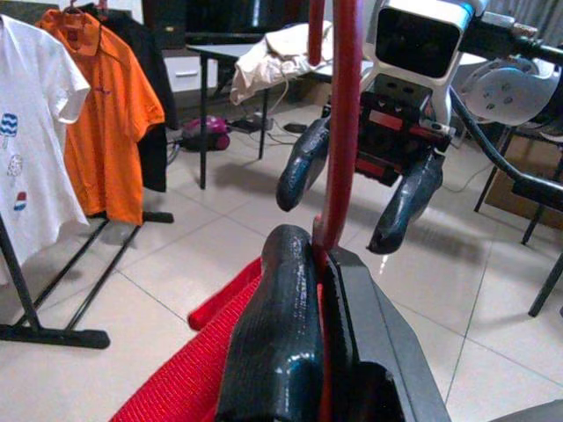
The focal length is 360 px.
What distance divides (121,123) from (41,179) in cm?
34.6

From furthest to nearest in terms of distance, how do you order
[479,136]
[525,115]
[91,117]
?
[91,117], [525,115], [479,136]

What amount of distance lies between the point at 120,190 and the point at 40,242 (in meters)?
0.35

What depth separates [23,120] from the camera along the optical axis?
0.82 metres

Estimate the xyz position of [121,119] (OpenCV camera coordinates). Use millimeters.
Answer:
(-517, -296, 1146)

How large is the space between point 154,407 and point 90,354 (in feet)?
3.38

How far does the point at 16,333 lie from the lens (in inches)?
36.83

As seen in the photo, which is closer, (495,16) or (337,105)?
(337,105)

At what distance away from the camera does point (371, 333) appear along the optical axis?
6.4cm

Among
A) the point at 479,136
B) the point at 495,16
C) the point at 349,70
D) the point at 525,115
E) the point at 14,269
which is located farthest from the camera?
the point at 14,269

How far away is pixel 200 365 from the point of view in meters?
0.10

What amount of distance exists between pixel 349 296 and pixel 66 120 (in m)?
1.01

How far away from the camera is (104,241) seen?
1.32 m

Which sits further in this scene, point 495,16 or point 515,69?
point 515,69

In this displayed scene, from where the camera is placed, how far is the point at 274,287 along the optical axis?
2.72 inches

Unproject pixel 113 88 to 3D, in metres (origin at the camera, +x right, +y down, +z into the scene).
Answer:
(-0.523, -0.381, 1.102)

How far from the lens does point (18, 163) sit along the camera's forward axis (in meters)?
0.84

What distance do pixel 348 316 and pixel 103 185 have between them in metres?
1.34

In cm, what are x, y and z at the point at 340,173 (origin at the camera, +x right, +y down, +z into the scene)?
(1.1, -0.7, 7.0)

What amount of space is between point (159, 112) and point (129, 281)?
1.868ft

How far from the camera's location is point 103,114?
1137 millimetres

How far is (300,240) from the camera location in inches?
3.40

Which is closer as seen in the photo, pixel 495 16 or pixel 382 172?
pixel 495 16
